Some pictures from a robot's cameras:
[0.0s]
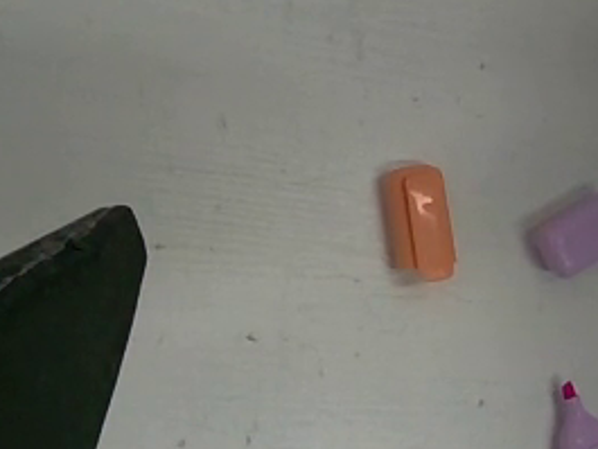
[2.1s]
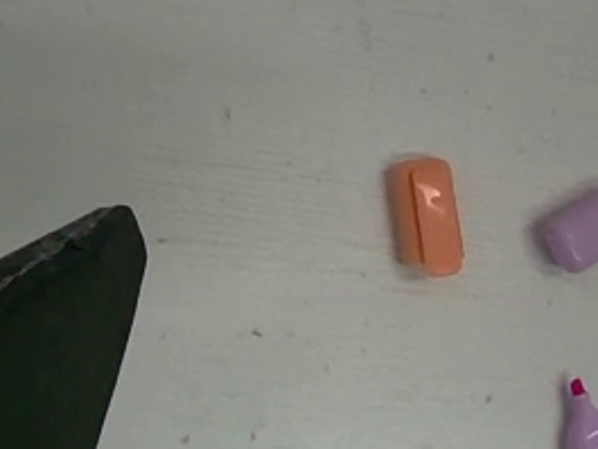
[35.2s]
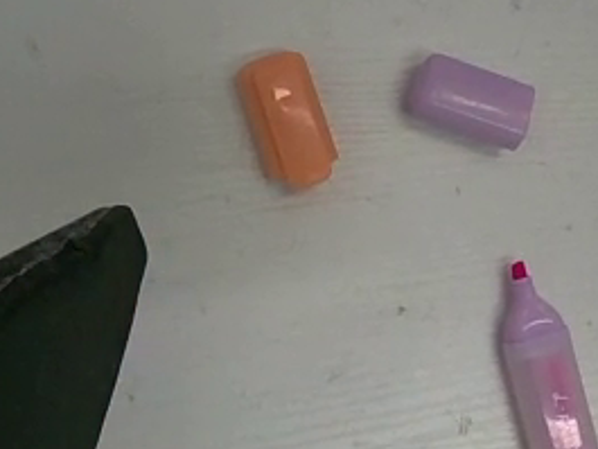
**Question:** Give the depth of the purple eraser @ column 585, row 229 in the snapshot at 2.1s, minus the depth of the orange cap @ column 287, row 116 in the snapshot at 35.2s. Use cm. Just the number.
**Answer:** 6.6

